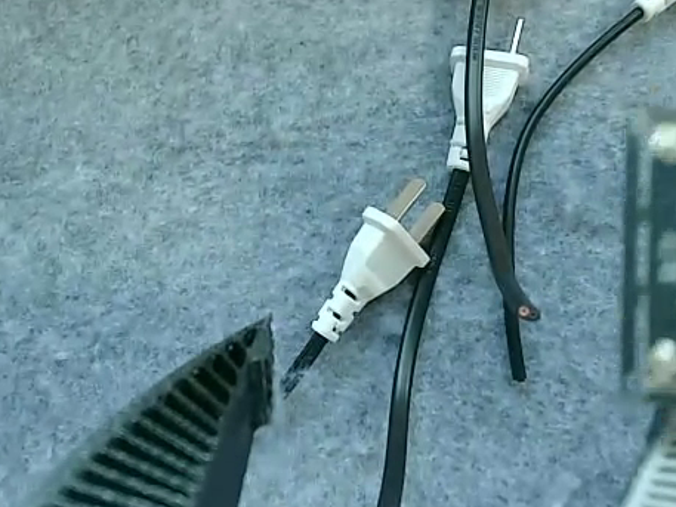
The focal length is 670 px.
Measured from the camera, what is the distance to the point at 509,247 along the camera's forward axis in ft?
0.73

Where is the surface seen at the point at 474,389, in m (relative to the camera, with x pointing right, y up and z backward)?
(0.042, -0.042, -0.210)

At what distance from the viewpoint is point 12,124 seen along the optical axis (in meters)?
0.27

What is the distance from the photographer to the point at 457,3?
0.26 m

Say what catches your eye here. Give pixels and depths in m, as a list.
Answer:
- loose white two-prong plug [383,253]: 0.217 m

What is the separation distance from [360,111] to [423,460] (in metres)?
0.12

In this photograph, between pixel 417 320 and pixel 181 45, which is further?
pixel 181 45

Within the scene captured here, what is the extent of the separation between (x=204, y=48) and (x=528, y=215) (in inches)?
5.57

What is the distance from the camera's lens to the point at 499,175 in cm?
23.9

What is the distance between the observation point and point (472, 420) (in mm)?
207

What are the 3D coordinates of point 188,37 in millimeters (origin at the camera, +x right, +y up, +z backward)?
(-61, 88, -268)

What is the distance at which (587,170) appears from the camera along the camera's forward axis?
0.23m

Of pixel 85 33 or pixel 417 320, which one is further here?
pixel 85 33

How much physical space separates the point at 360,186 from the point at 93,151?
0.350ft

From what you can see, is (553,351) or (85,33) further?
(85,33)

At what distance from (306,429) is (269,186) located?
0.09m

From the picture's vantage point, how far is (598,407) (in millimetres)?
203

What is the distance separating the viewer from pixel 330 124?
9.79 inches
